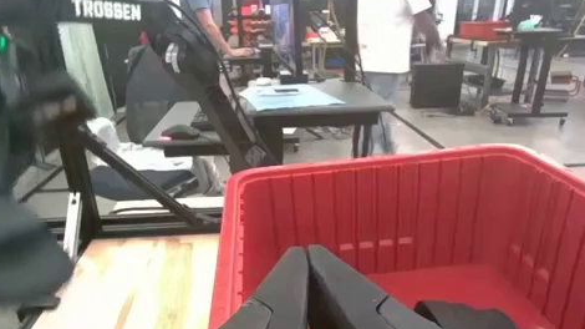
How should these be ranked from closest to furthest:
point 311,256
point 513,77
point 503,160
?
1. point 311,256
2. point 503,160
3. point 513,77

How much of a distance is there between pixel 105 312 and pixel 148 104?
1.566 meters

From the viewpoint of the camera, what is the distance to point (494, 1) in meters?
5.079

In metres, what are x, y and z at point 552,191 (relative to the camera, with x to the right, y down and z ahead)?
(0.331, 0.035, 0.533)

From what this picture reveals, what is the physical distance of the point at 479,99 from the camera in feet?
16.432

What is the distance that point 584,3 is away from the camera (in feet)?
16.704

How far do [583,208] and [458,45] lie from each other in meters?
5.178

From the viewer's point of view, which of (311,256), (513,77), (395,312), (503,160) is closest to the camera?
(395,312)

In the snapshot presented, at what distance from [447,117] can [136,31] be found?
488.1 cm

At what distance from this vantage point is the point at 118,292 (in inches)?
25.88

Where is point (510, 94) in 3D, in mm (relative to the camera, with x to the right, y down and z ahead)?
(2608, -834, 5049)

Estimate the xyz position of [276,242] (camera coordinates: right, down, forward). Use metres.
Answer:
(-0.025, 0.119, 0.613)

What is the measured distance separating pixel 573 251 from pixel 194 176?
1.620 m

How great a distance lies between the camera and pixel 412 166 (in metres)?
0.610

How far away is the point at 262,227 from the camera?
0.591 m

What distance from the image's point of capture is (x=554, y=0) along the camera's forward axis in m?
5.066

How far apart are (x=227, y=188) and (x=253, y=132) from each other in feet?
0.821

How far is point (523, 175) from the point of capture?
58.5 cm

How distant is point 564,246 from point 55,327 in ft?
2.349

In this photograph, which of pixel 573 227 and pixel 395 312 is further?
pixel 573 227

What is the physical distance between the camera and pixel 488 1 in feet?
16.671

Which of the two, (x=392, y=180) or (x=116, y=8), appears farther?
(x=392, y=180)

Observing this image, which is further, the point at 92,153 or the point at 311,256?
the point at 92,153
